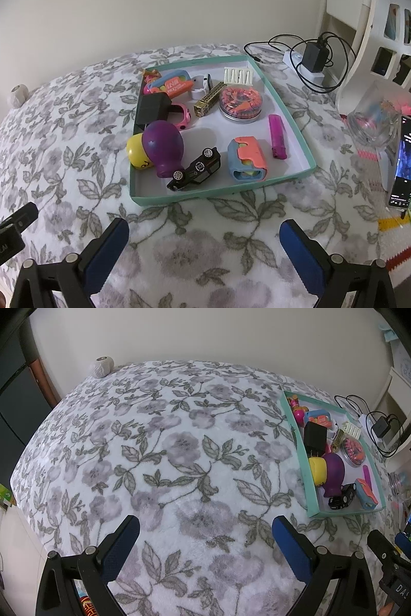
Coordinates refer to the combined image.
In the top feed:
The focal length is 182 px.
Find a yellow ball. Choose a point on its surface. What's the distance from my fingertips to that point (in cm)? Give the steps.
Where the fingertips would meet: at (204, 216), depth ≈ 12.9 cm
Yellow ball: at (137, 152), depth ≈ 21.2 cm
Forward = object depth - fingertip depth = 21.2 - 12.9 = 8.3 cm
Right of the fingertips ≈ -8.0 cm
Down from the fingertips ≈ -5.4 cm
Distance = √(forward² + right² + down²) = √(8.3² + (-8.0)² + (-5.4)²) = 12.7 cm
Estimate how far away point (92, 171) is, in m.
0.26
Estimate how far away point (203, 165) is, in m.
0.21
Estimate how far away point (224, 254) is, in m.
0.19
